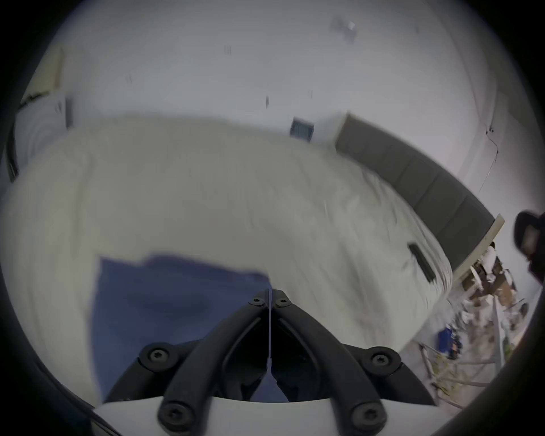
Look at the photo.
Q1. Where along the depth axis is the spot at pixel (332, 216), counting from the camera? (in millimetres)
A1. 378 mm.

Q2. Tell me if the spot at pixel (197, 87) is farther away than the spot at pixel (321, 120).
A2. No.

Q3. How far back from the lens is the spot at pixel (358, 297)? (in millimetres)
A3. 232 mm.

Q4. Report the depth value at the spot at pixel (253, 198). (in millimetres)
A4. 327 mm.

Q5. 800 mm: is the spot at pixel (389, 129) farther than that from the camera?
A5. Yes.

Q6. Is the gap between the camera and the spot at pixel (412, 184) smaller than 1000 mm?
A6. Yes.

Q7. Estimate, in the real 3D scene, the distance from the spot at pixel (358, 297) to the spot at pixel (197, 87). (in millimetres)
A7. 1210 mm.

